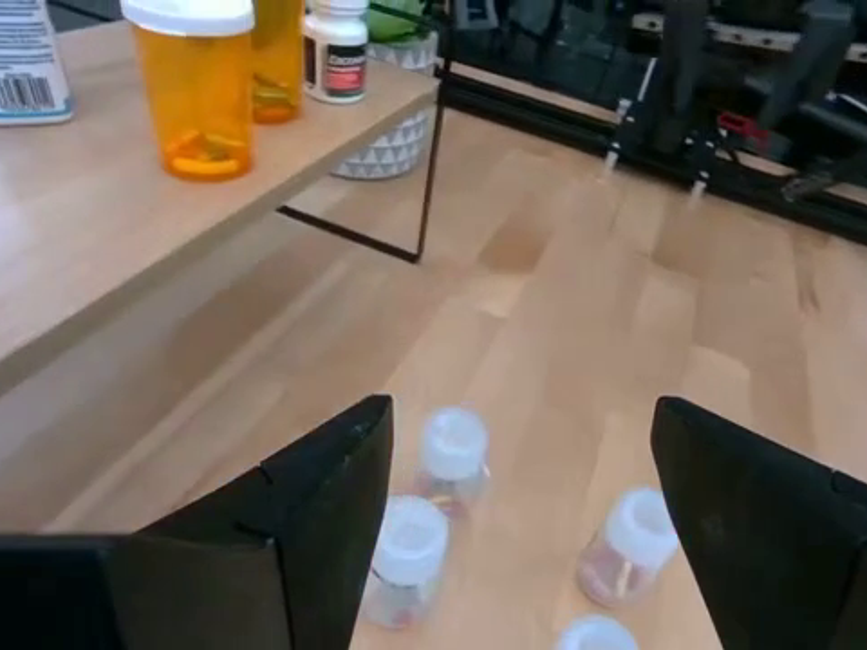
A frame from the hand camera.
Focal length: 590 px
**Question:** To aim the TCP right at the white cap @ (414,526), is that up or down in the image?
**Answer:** down

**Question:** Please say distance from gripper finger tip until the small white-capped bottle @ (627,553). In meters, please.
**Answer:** 0.183

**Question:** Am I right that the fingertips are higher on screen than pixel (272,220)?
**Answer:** no

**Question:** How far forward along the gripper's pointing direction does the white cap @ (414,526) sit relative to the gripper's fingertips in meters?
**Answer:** 0.101

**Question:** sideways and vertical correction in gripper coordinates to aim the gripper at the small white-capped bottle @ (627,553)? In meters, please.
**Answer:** right 0.062; down 0.128

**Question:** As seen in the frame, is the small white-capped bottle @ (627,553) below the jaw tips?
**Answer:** yes

